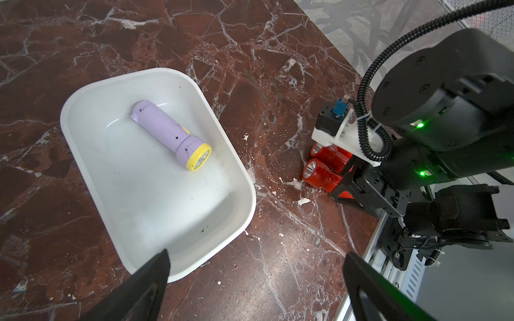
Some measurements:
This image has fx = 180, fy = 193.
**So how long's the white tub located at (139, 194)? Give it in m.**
0.246m

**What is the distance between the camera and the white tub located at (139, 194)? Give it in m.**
0.259m

